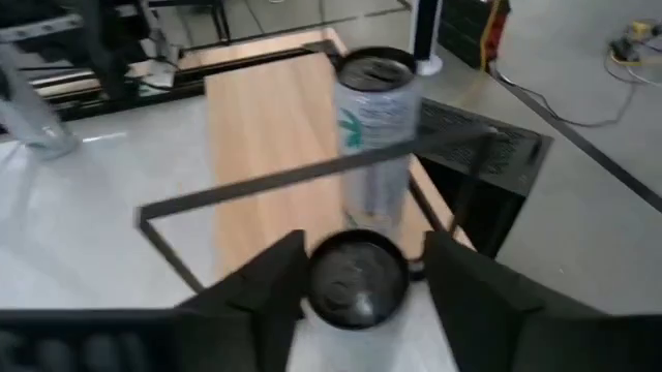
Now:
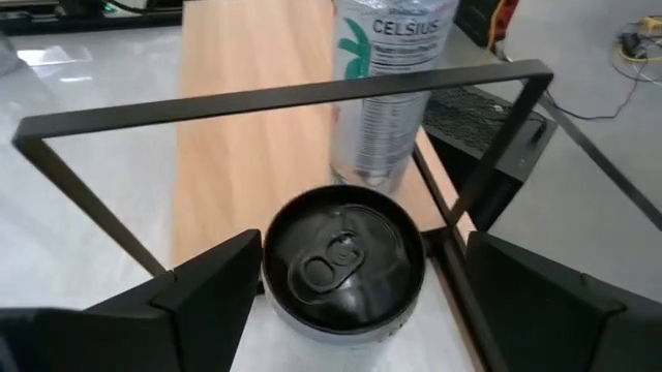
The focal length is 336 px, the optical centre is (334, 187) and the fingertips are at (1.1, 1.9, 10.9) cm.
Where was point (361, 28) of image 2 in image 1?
[354, 115]
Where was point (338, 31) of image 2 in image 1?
[338, 115]
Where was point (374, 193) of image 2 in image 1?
[376, 234]
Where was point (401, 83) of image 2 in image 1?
[384, 154]
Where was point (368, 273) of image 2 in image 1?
[373, 289]
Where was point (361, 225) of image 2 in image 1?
[367, 258]
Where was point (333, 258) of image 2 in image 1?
[348, 281]
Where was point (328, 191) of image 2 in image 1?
[342, 236]
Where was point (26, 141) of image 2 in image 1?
[143, 222]
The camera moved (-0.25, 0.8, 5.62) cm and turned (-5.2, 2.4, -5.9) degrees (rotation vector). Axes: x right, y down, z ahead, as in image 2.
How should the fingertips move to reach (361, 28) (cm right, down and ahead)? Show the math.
Same point in image 1: (354, 115)
Lens distortion: small
Without the rotation = (354, 115) rotated by (5.2, -2.4, 5.9) degrees = (349, 84)
Shift in y = 84 - 28 = 56 px
Pixels from centre = 84 - 187 = -103 px
Depth = (focal length · move down - pixels from centre · move ahead) / shift = (336 · 0.8 - (-103) · 5.62) / 56 = (268.8 - (-578.86)) / 56 = 847.66 / 56 = 15.1 cm
Right of the camera = (x - centre x) · depth / focal length = (361 - 334) · 15.1 / 336 = 1.2 cm
Down from the camera = (y - centre y) · depth / focal length = (28 - 187) · 15.1 / 336 = -7.1 cm
From the fingertips = (right, down, depth) - fingertips = (1.2, -7.1, 15.1) - (1.1, 1.9, 10.9) = (0.1, -9.0, 4.2) cm
Between the fingers? no
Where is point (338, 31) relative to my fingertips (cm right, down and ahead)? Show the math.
Same point in image 1: (338, 115)
Lens distortion: small
Without the rotation = (338, 115) rotated by (5.2, -2.4, 5.9) degrees = (333, 83)
Shift in y = 83 - 31 = 52 px
Pixels from centre = 83 - 187 = -104 px
Depth = (focal length · move down - pixels from centre · move ahead) / shift = (336 · 0.8 - (-104) · 5.62) / 52 = (268.8 - (-584.48)) / 52 = 853.28 / 52 = 16.4 cm
Right of the camera = (x - centre x) · depth / focal length = (338 - 334) · 16.4 / 336 = 0.2 cm
Down from the camera = (y - centre y) · depth / focal length = (31 - 187) · 16.4 / 336 = -7.6 cm
From the fingertips = (right, down, depth) - fingertips = (0.2, -7.6, 16.4) - (1.1, 1.9, 10.9) = (-0.9, -9.5, 5.5) cm
Between the fingers? no
